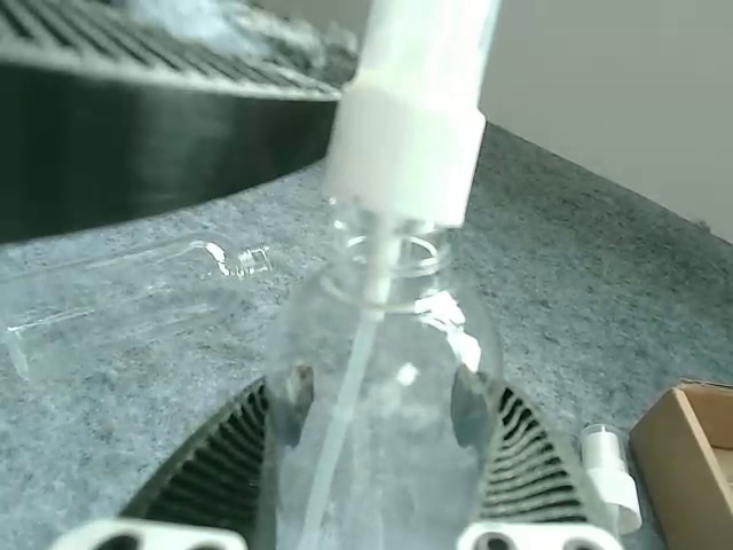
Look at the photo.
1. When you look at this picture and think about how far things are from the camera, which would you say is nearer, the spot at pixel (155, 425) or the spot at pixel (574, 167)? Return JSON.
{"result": "spot at pixel (155, 425)"}
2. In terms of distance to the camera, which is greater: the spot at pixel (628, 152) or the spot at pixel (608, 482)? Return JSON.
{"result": "spot at pixel (628, 152)"}
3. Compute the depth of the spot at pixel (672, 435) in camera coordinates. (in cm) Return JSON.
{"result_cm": 22.8}
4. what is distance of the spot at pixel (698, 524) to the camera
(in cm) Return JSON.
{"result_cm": 20.4}
